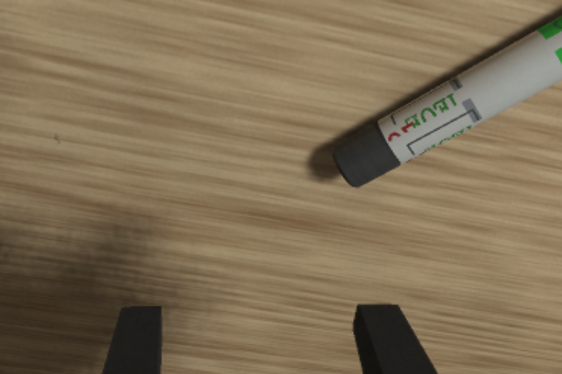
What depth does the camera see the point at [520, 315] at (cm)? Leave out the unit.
20.5
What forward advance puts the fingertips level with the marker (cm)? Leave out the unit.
5.7
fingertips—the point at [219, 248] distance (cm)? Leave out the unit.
9.2
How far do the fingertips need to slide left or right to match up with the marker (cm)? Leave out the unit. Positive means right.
+6.3
